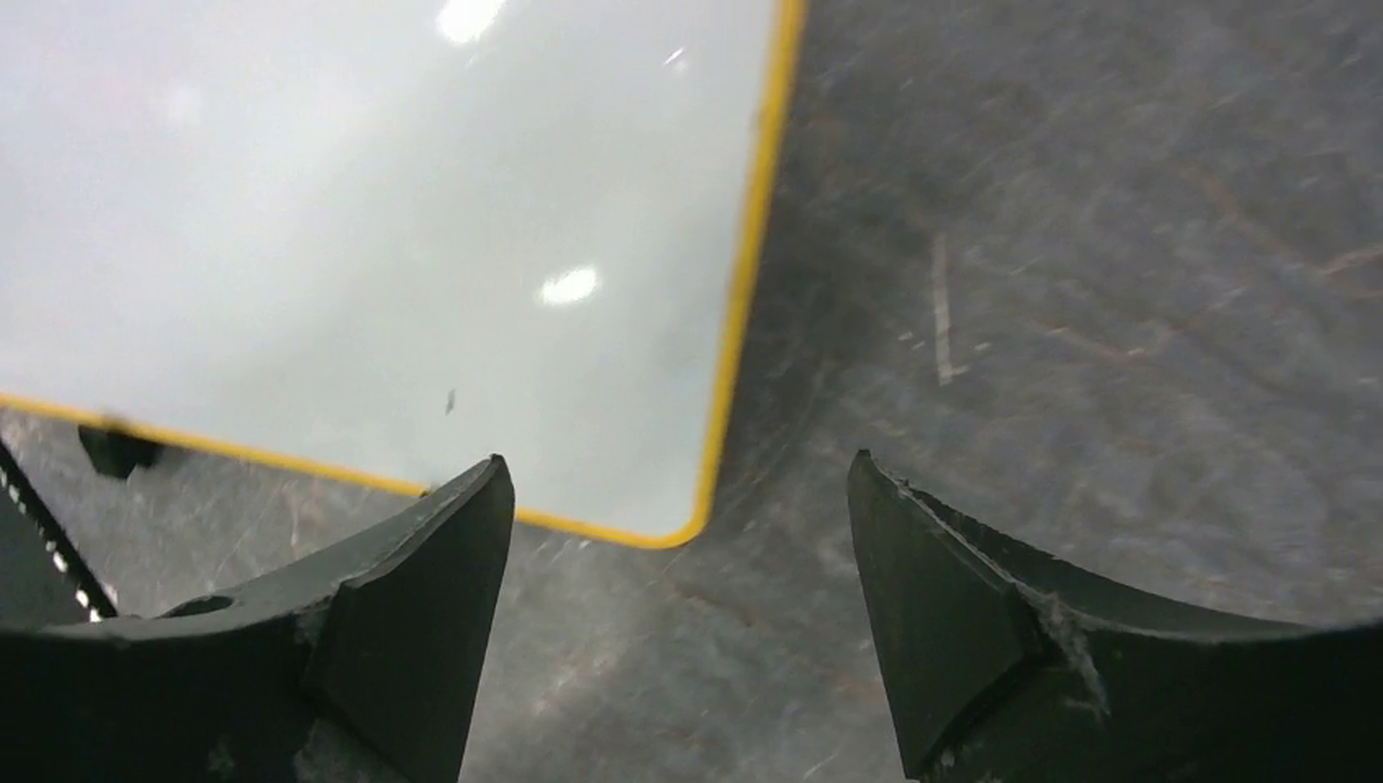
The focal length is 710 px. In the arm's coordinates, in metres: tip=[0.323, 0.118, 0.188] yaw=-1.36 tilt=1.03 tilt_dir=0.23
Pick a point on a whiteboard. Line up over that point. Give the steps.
Whiteboard: pixel (237, 248)
Where the gripper would land: (698, 483)
Offset right in the picture ~ -0.142 m
Offset up in the picture ~ 0.071 m
Picture right, in the arm's axes = (cos(yaw), sin(yaw)) = (cos(-1.36), sin(-1.36)) = (0.209, -0.978)
Picture up, in the arm's axes = (-sin(yaw), cos(yaw)) = (0.978, 0.209)
Move = offset right * picture right + offset up * picture up = -0.142 * (0.209, -0.978) + 0.071 * (0.978, 0.209) = (0.040, 0.154) m
Goal = tip + move = (0.323, 0.118) + (0.040, 0.154) = (0.363, 0.272) m
Length of the move = sqrt(0.040**2 + 0.154**2) = 0.159 m
Lined up to begin with (within 0.02 m)? 0.159 >= 0.02, so no
